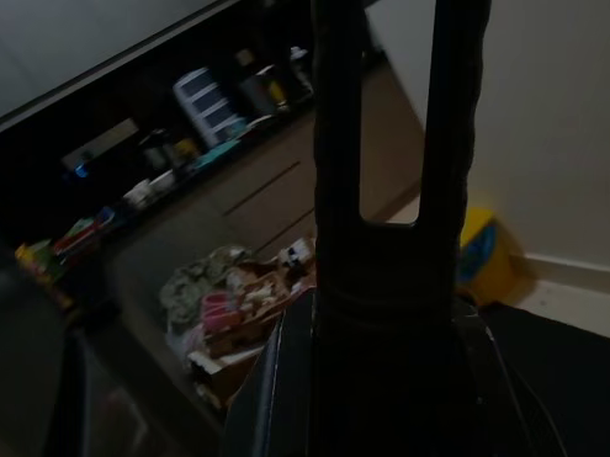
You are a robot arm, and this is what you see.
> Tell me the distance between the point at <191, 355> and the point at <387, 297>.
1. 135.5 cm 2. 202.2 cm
1
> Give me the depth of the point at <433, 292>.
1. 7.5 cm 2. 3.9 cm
1
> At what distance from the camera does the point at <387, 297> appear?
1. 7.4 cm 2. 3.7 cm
1
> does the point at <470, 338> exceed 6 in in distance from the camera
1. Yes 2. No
2
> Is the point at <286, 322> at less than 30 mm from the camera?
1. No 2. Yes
1
